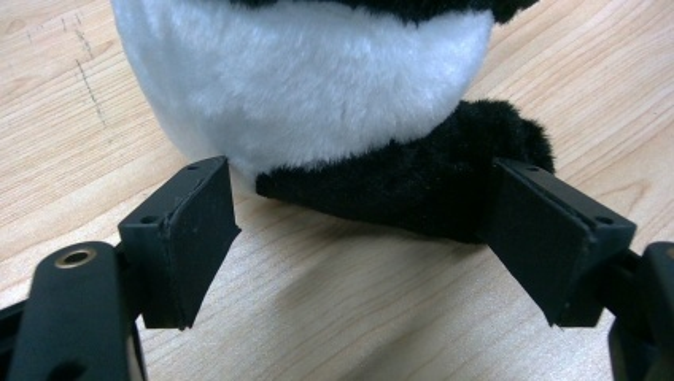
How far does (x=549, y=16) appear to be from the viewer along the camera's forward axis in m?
0.19

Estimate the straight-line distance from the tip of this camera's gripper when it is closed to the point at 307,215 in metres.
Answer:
0.04

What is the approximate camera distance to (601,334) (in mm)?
106

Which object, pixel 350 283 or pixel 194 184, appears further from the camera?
pixel 350 283

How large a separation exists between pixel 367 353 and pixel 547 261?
0.06 m

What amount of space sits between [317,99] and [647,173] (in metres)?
0.14

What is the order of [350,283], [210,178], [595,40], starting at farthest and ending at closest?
[595,40], [350,283], [210,178]

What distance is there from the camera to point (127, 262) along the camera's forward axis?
0.226 ft

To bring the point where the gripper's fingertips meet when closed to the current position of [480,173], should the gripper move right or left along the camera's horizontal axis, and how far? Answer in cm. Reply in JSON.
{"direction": "right", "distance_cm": 3.5}

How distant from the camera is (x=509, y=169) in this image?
8.9cm

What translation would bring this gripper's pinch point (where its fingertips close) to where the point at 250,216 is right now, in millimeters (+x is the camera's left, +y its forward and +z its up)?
(39, 28, -15)

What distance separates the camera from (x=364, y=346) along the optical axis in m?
0.11

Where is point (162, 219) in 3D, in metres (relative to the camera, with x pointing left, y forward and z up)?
(0.034, 0.067, -0.006)

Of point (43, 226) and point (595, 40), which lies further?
point (595, 40)

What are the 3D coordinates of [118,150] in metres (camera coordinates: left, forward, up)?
(0.100, 0.157, 0.019)

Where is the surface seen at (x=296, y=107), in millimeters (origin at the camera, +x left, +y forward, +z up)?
(8, 67, 16)

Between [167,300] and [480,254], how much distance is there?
100 millimetres

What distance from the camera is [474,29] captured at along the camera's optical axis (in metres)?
0.07

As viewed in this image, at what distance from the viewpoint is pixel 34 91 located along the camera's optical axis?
0.18 meters

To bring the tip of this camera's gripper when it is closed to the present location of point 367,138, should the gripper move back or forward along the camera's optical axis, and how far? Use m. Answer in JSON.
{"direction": "back", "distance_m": 0.035}

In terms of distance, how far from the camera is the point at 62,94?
0.586ft

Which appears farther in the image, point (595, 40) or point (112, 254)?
point (595, 40)

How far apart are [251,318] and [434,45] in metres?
0.10

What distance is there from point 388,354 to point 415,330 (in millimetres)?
11

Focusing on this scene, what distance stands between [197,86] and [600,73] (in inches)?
7.16

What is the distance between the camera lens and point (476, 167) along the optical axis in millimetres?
95

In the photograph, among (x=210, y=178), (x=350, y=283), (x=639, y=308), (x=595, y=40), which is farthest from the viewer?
(x=595, y=40)
